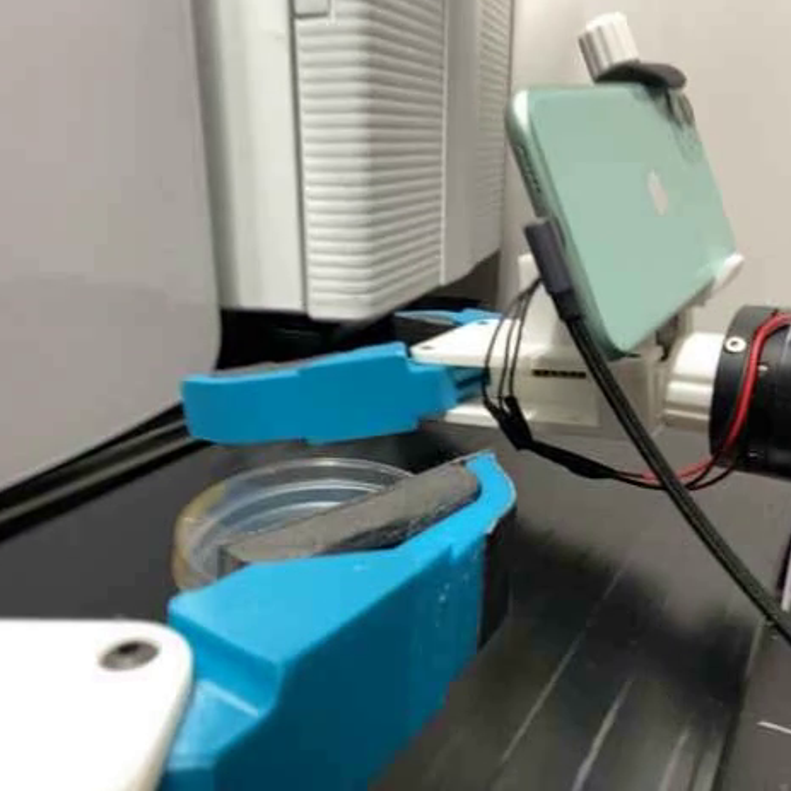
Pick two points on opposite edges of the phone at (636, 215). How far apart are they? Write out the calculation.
Real span: about 7.4 cm
Edge pixels: (577, 87), (679, 309)
Span in the image = sqrt((679 - 577)^2 + (309 - 87)^2) = 244 px
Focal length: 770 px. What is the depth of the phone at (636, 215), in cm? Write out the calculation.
Depth = focal length * real span / span in the image = 770 * 7.4 / 244 = 23.4 cm
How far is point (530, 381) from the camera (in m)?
0.291
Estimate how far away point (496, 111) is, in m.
0.646
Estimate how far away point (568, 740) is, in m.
0.200
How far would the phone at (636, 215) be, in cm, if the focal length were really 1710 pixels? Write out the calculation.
Depth = focal length * real span / span in the image = 1710 * 7.4 / 244 = 51.9 cm
